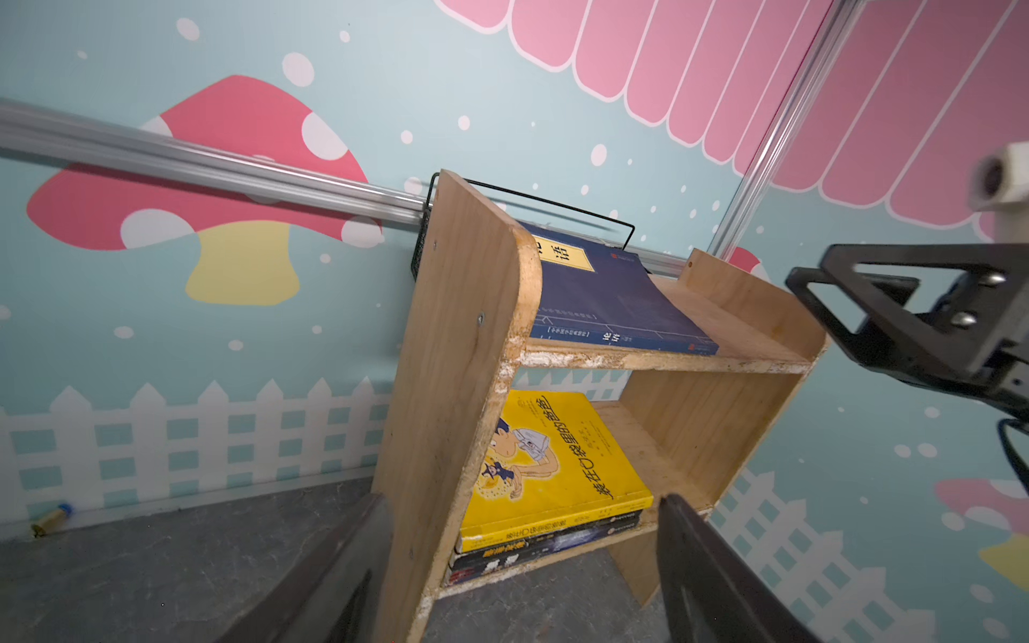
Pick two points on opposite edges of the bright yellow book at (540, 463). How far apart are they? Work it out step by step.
Actual size ≈ 14.5 cm
Opposite edges: (523, 391), (556, 530)
Apparent size = √((556 − 523)² + (530 − 391)²) = 143 px
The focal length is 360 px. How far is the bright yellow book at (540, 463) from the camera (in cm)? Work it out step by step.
Depth = focal length × actual size ÷ apparent size = 360 × 14.5 ÷ 143 = 36.5 cm
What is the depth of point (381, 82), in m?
0.406
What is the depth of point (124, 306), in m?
0.381
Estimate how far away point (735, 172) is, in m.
0.752
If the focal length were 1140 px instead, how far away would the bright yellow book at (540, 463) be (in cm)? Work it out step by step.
Depth = focal length × actual size ÷ apparent size = 1140 × 14.5 ÷ 143 = 115.6 cm
